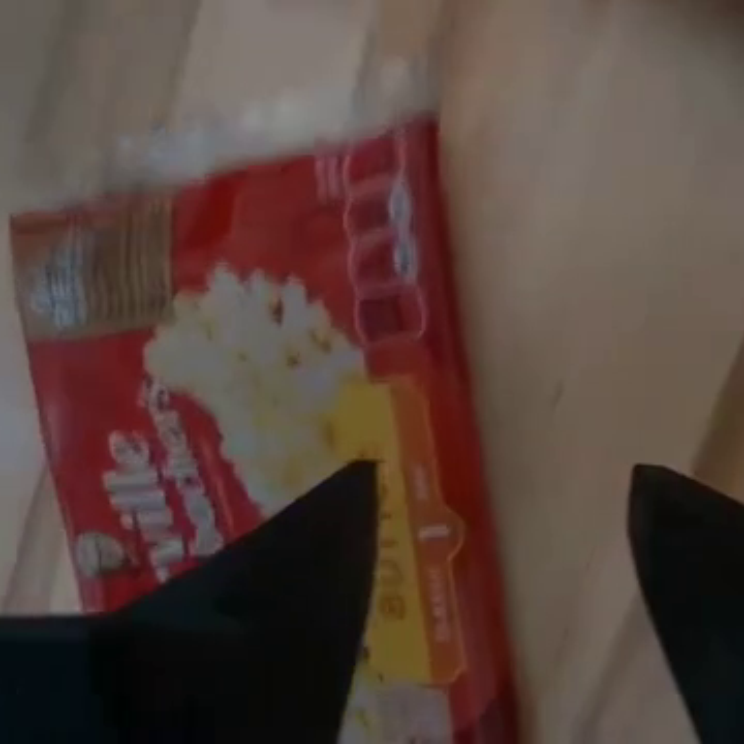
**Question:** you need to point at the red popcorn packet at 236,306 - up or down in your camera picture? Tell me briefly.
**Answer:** Needs to go up.

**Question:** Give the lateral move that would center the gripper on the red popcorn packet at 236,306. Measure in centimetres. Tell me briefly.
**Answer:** 5.7 cm to the left, more or less.

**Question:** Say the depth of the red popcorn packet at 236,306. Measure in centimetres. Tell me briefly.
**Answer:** It's about 14.7 cm away.

